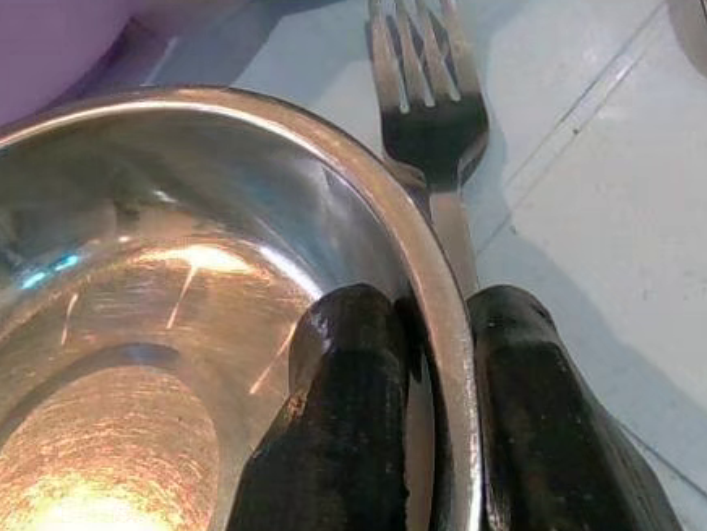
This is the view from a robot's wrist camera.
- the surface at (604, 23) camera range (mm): 147
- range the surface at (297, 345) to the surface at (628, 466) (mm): 42
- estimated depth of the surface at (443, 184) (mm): 130
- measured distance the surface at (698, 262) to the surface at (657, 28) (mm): 58
